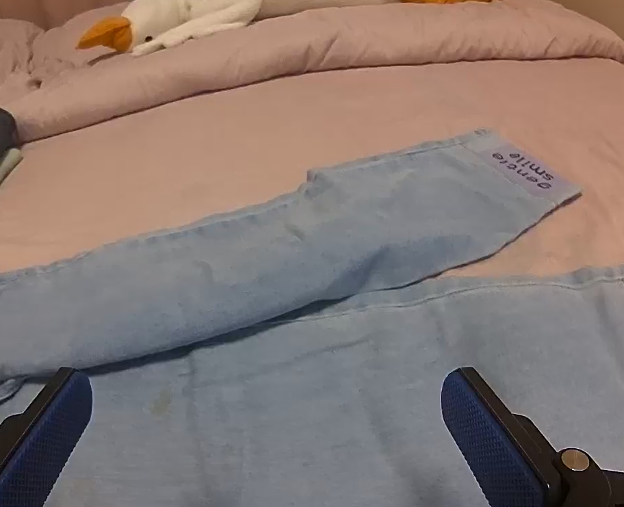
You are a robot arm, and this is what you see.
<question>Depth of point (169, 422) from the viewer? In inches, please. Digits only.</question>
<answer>9.6</answer>
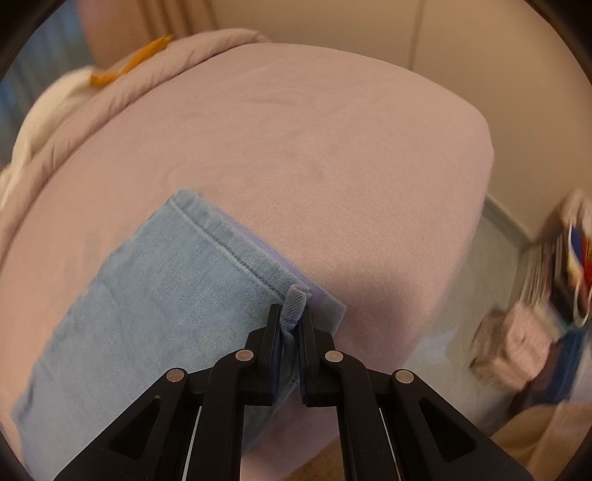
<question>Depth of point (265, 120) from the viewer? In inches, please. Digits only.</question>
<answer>8.1</answer>
